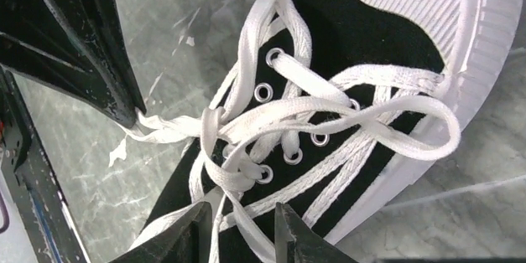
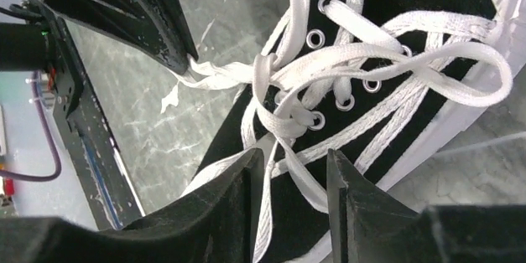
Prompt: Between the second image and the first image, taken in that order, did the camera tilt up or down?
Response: Up

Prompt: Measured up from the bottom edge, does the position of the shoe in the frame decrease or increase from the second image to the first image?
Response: Decrease

